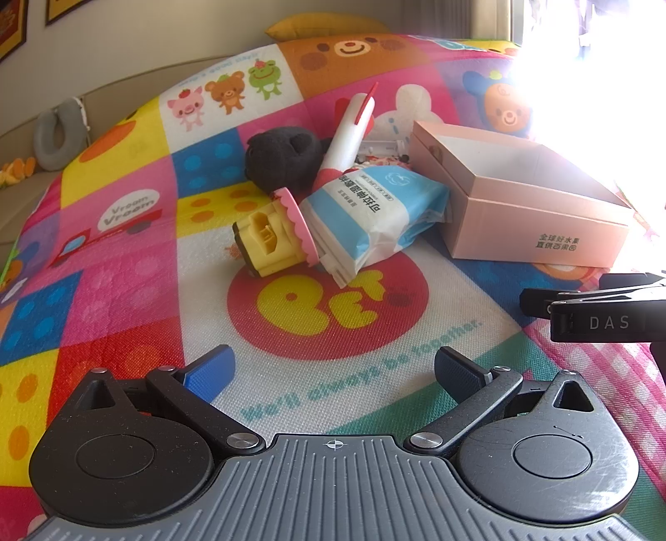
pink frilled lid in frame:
yes
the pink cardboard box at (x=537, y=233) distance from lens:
21.6cm
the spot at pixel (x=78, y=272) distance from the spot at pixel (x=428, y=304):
29.0cm
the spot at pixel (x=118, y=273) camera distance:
20.8cm
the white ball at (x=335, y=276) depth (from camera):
not visible
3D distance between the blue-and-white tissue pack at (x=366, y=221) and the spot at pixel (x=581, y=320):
14.4cm
